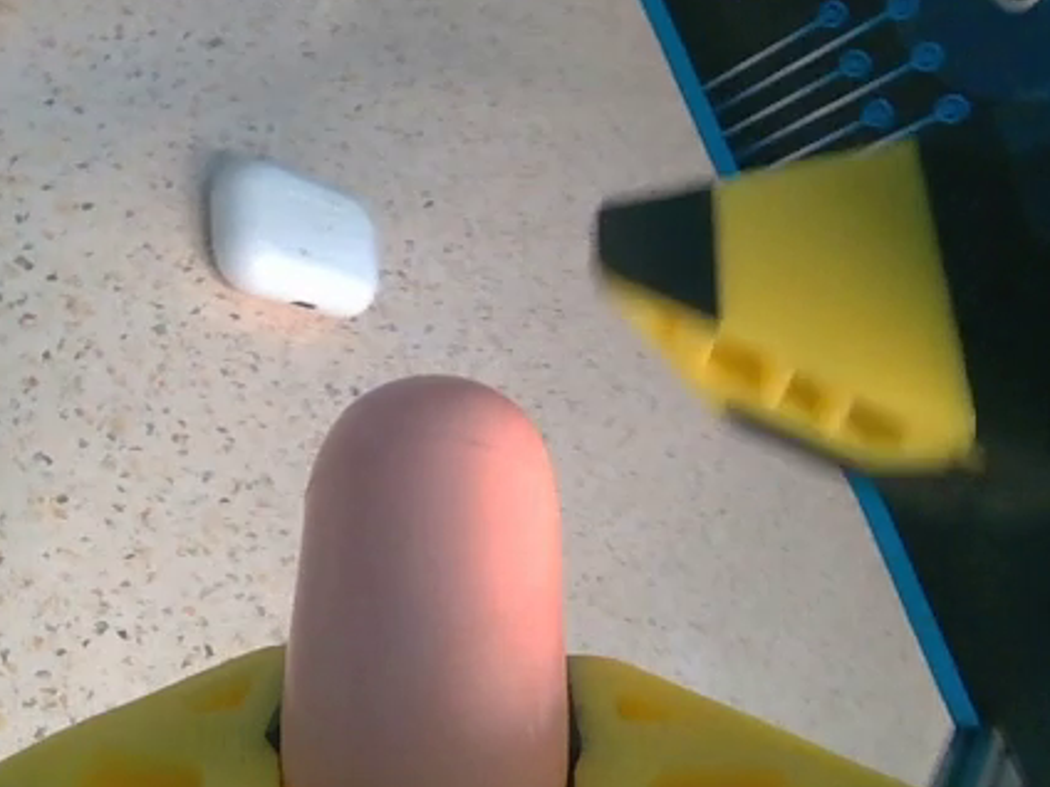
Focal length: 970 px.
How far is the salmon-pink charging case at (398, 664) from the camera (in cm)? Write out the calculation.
True size ≈ 2.0 cm
Edge pixels: (286, 664), (565, 664)
Size in pixels = 565 − 286 = 279 px
Depth = focal length × true size / size in pixels = 970 × 2.0 / 279 = 7.0 cm
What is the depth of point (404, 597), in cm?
6.4
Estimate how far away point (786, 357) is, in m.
0.14
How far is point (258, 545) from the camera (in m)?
0.27
